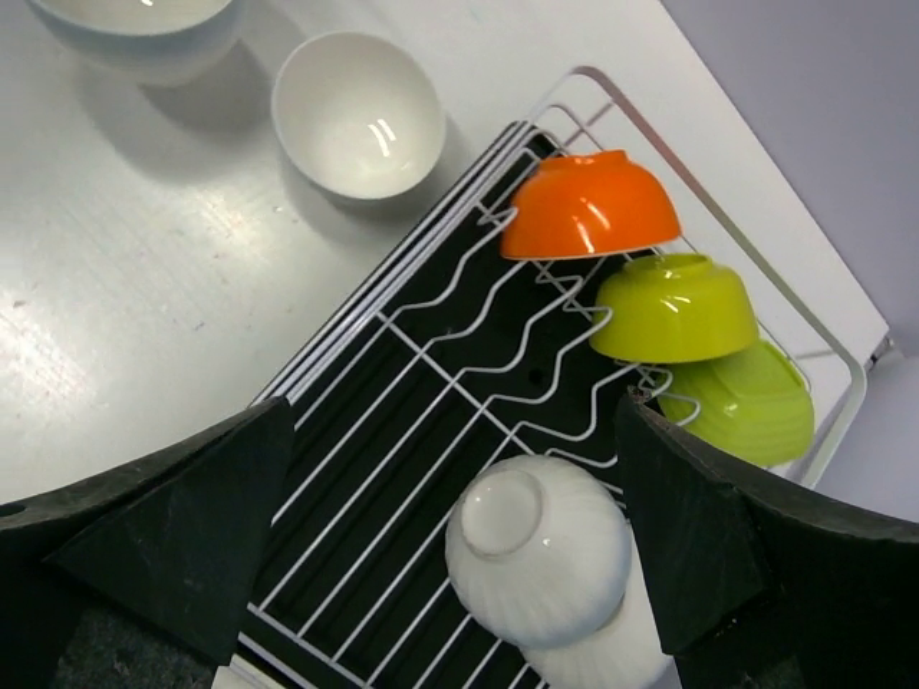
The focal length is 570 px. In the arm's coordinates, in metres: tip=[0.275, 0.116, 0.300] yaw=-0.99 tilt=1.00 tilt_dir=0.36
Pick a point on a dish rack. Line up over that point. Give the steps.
Dish rack: at (454, 366)
Spot straight below the gripper: (355, 398)
Gap right in the picture ~ 0.069 m
Gap up in the picture ~ 0.022 m
Picture right, in the arm's axes = (cos(yaw), sin(yaw)) = (cos(-0.99), sin(-0.99)) = (0.549, -0.836)
Picture up, in the arm's axes = (-sin(yaw), cos(yaw)) = (0.836, 0.549)
Move = gap right * picture right + gap up * picture up = 0.069 * (0.549, -0.836) + 0.022 * (0.836, 0.549) = (0.056, -0.046) m
Goal = tip + move = (0.275, 0.116) + (0.056, -0.046) = (0.331, 0.070) m
Distance to move = sqrt(0.056**2 + (-0.046)**2) = 0.072 m
Already lined up (within 0.02 m)? 0.072 >= 0.02, so no
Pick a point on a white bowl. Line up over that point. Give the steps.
White bowl: at (359, 115)
Spot straight below the gripper: (355, 398)
Gap right in the picture ~ 0.002 m
Gap up in the picture ~ 0.208 m
Picture right, in the arm's axes = (cos(yaw), sin(yaw)) = (cos(-0.99), sin(-0.99)) = (0.549, -0.836)
Picture up, in the arm's axes = (-sin(yaw), cos(yaw)) = (0.836, 0.549)
Move = gap right * picture right + gap up * picture up = 0.002 * (0.549, -0.836) + 0.208 * (0.836, 0.549) = (0.175, 0.113) m
Goal = tip + move = (0.275, 0.116) + (0.175, 0.113) = (0.450, 0.229) m
Distance to move = sqrt(0.175**2 + 0.113**2) = 0.208 m
Already lined up (within 0.02 m)? 0.208 >= 0.02, so no
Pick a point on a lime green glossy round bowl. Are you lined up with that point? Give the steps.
Lime green glossy round bowl: at (681, 307)
Spot straight below the gripper: (355, 398)
Gap right in the picture ~ 0.188 m
Gap up in the picture ~ 0.056 m
Picture right, in the arm's axes = (cos(yaw), sin(yaw)) = (cos(-0.99), sin(-0.99)) = (0.549, -0.836)
Picture up, in the arm's axes = (-sin(yaw), cos(yaw)) = (0.836, 0.549)
Move = gap right * picture right + gap up * picture up = 0.188 * (0.549, -0.836) + 0.056 * (0.836, 0.549) = (0.150, -0.126) m
Goal = tip + move = (0.275, 0.116) + (0.150, -0.126) = (0.425, -0.010) m
Distance to move = sqrt(0.150**2 + (-0.126)**2) = 0.196 m
Lined up (within 0.02 m)? 0.196 >= 0.02, so no
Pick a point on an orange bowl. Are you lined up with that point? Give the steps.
Orange bowl: at (598, 204)
Spot straight below the gripper: (355, 398)
Gap right in the picture ~ 0.126 m
Gap up in the picture ~ 0.112 m
Picture right, in the arm's axes = (cos(yaw), sin(yaw)) = (cos(-0.99), sin(-0.99)) = (0.549, -0.836)
Picture up, in the arm's axes = (-sin(yaw), cos(yaw)) = (0.836, 0.549)
Move = gap right * picture right + gap up * picture up = 0.126 * (0.549, -0.836) + 0.112 * (0.836, 0.549) = (0.163, -0.044) m
Goal = tip + move = (0.275, 0.116) + (0.163, -0.044) = (0.438, 0.072) m
Distance to move = sqrt(0.163**2 + (-0.044)**2) = 0.169 m
Lined up (within 0.02 m)? 0.169 >= 0.02, so no
